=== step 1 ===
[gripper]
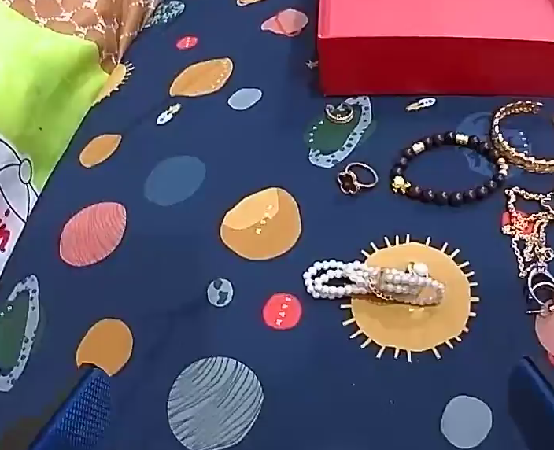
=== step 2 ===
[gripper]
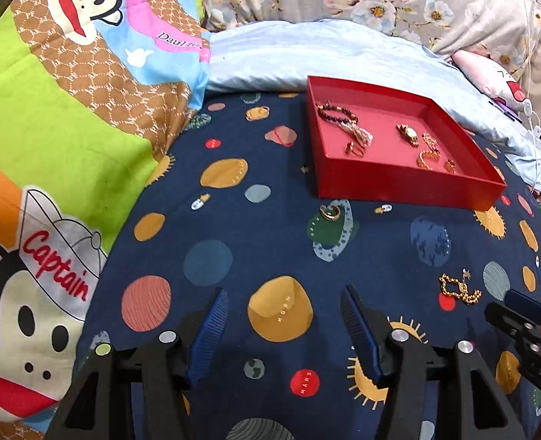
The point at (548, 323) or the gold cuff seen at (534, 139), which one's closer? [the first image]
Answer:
The point at (548, 323) is closer to the camera.
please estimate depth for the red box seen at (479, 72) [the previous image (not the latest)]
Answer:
Somewhere near 295 millimetres.
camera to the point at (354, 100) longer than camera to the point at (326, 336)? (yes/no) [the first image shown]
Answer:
yes
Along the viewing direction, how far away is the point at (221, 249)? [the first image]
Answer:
Approximately 268 millimetres.
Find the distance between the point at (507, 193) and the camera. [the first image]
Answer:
That's 263 millimetres.
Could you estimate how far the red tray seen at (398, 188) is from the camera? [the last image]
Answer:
203 millimetres.
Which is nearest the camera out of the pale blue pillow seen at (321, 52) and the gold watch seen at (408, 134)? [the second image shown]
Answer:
The nearer one is the gold watch.
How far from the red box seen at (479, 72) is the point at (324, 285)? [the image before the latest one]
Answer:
roughly 181 millimetres
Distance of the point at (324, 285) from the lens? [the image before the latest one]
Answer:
About 246 millimetres from the camera.
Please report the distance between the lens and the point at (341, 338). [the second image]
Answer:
Its depth is about 145 millimetres.
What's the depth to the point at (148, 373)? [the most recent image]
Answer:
Roughly 54 millimetres.
